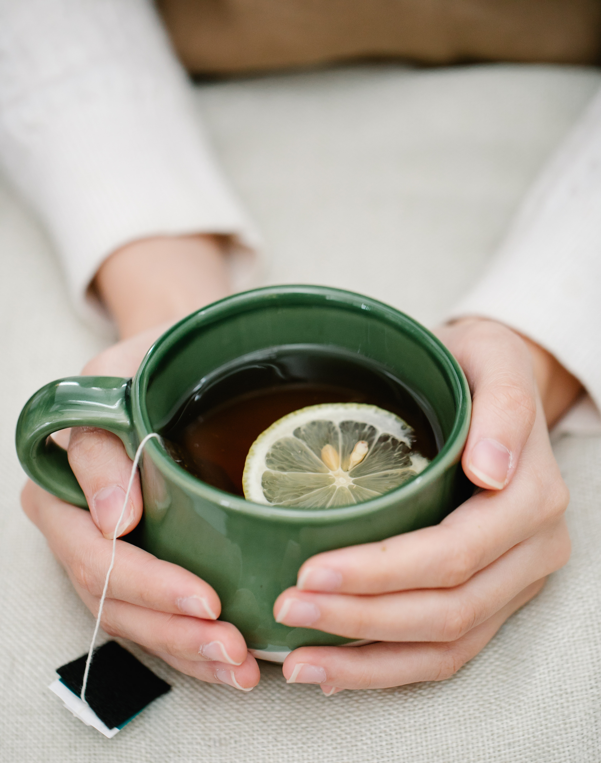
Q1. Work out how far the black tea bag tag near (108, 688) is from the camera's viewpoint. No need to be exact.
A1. I'd say 30 cm.

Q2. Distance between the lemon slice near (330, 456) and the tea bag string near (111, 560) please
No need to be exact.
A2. Roughly 7 cm.

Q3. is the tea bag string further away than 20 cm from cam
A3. yes

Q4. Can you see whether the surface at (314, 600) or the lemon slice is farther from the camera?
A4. the lemon slice

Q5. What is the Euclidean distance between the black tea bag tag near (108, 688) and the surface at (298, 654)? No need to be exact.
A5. Roughly 7 cm.

